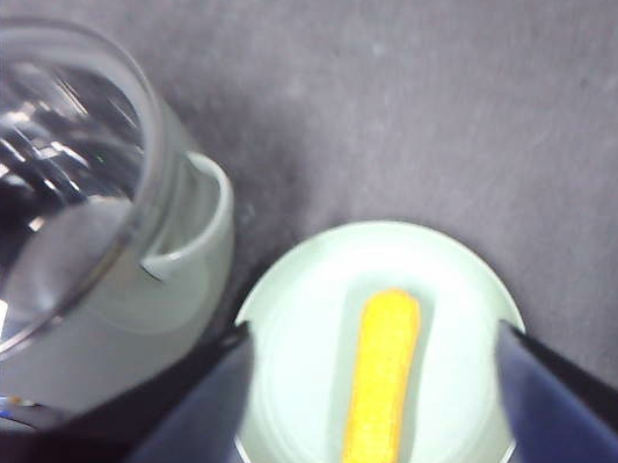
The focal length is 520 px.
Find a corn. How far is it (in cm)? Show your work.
Position in the image: (391, 318)
Edge pixels: (353, 386), (403, 393)
Size in the image = sqrt((403 - 353)^2 + (393 - 386)^2) = 50 px
Physical size ≈ 3.1 cm
Distance = focal length * physical size / size in the image = 520 * 3.1 / 50 = 32.2 cm
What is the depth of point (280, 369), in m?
0.364
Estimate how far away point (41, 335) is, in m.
0.249
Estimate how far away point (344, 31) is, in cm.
51.8
